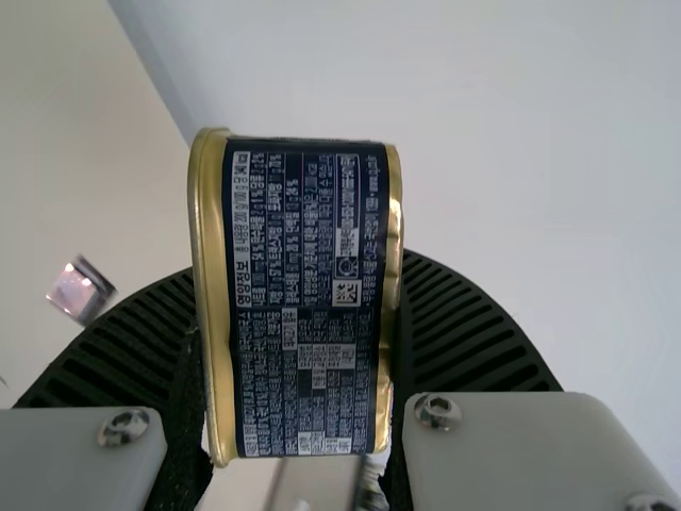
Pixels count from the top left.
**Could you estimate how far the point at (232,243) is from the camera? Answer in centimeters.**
Around 9.4 cm

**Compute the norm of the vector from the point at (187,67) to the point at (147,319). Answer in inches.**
Around 19.6 in

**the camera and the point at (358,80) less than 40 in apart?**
Yep

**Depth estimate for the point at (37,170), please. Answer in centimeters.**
Around 35.7 cm

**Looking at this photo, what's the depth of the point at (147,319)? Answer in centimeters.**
Around 9.7 cm

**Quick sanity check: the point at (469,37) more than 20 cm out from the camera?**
Yep

